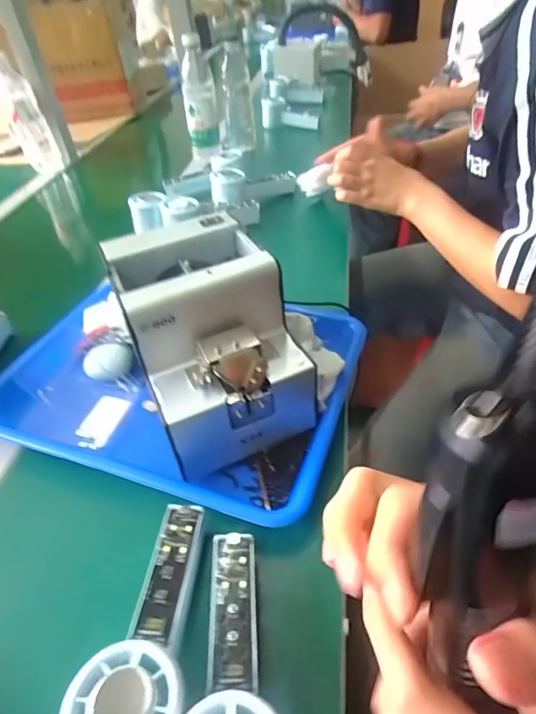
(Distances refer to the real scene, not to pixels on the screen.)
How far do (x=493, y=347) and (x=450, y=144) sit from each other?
1.152 feet

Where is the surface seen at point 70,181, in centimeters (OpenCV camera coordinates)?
(-47.8, -42.7, 108.8)

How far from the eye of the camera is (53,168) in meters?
1.042

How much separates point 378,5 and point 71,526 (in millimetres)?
2726

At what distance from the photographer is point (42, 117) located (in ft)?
3.215

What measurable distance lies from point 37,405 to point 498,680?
0.448 m

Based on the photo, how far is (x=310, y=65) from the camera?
135.2 cm

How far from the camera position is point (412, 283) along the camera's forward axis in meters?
0.858

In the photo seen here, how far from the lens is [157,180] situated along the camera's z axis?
1538 millimetres

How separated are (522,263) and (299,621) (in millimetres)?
413

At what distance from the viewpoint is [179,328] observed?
1.146 feet

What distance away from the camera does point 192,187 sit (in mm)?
818

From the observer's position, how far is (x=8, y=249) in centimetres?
91.6

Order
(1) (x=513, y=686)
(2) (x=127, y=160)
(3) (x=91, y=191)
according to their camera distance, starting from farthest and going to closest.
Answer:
(2) (x=127, y=160) → (3) (x=91, y=191) → (1) (x=513, y=686)

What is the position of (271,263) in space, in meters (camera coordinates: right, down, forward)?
(0.003, -0.074, 0.353)

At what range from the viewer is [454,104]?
1.245 metres

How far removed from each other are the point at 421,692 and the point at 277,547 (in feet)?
0.553

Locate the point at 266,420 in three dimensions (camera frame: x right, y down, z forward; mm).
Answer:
(-1, 51, 369)

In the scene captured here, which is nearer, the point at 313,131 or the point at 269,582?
the point at 269,582

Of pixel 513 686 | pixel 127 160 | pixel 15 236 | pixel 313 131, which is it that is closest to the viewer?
pixel 513 686

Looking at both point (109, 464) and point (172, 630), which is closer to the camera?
point (172, 630)

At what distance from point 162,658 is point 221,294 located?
0.769ft

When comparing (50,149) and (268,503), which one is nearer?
(268,503)
